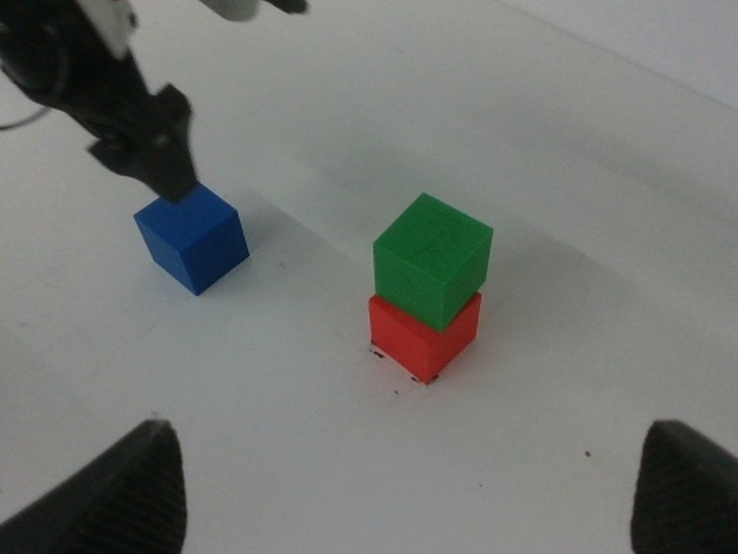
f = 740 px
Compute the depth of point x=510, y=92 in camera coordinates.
63 cm or so.

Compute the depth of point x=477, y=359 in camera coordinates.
49 cm or so.

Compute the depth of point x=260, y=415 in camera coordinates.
47 cm or so.

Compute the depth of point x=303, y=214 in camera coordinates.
56 cm or so.

